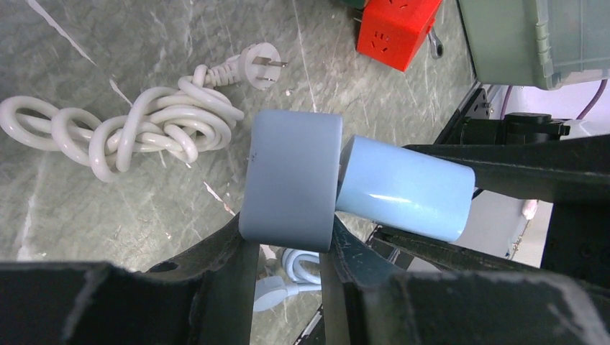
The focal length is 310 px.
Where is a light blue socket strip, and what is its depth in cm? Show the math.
Position in the image: (405, 188)
Edge pixels: (393, 226), (413, 151)
Span in the image = √((413 - 393)² + (226 - 151)²) = 78 px
True span ≈ 2.6 cm
Distance from the camera = focal length × true span / span in the image = 310 × 2.6 / 78 = 10.3 cm
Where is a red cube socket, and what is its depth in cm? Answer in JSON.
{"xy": [397, 19], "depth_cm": 29.0}
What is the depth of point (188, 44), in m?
0.23
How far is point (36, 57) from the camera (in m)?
0.18
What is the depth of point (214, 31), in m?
0.25
